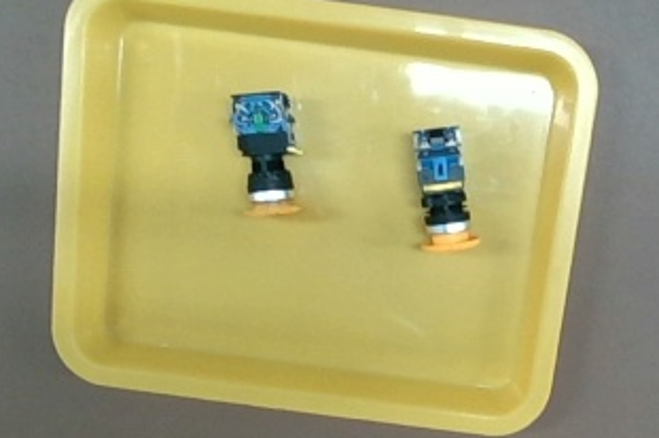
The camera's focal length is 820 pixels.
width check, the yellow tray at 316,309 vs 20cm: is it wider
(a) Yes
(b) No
(a) Yes
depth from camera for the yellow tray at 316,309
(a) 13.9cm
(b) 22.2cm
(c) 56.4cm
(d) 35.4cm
(c) 56.4cm
